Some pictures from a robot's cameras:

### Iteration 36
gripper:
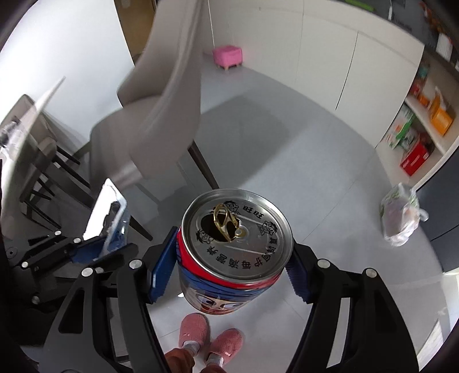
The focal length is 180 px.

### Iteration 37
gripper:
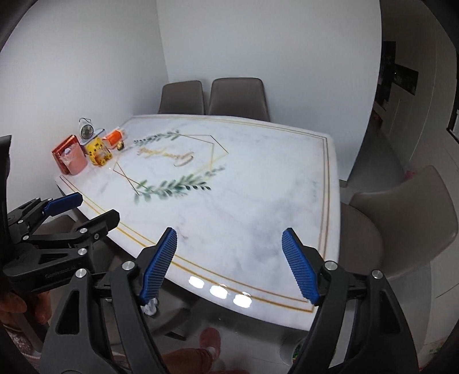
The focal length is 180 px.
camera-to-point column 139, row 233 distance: 430 millimetres
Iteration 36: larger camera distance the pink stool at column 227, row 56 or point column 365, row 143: the pink stool at column 227, row 56
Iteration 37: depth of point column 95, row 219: 119 millimetres
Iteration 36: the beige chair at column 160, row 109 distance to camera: 349 millimetres
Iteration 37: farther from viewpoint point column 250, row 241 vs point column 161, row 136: point column 161, row 136
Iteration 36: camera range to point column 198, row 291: 81 millimetres
